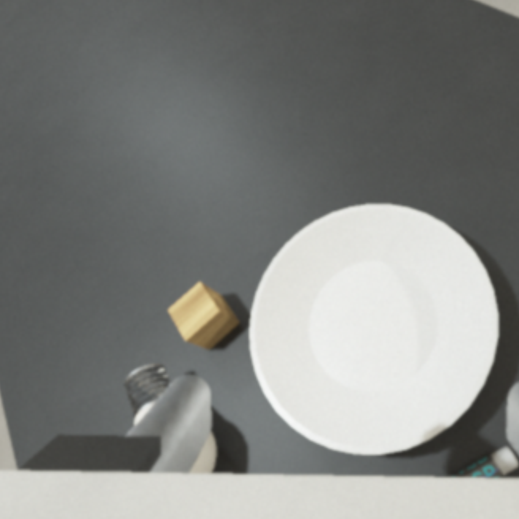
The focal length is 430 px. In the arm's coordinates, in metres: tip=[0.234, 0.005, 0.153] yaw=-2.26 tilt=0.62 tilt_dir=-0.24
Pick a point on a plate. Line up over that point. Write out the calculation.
Plate: pixel (374, 329)
Spot straight below the gripper: (405, 430)
Gap right in the picture ≈ -0.017 m
Gap up in the picture ≈ 0.056 m
Picture right, in the arm's axes = (cos(yaw), sin(yaw)) = (cos(-2.26), sin(-2.26)) = (-0.636, -0.772)
Picture up, in the arm's axes = (-sin(yaw), cos(yaw)) = (0.772, -0.636)
Move = gap right * picture right + gap up * picture up = -0.017 * (-0.636, -0.772) + 0.056 * (0.772, -0.636) = (0.054, -0.022) m
New position = tip + move = (0.234, 0.005) + (0.054, -0.022) = (0.288, -0.017) m
Distance to move = sqrt(0.054^2 + (-0.022)^2) = 0.058 m
Lined up already (within 0.02 m)? 0.058 >= 0.02, so no
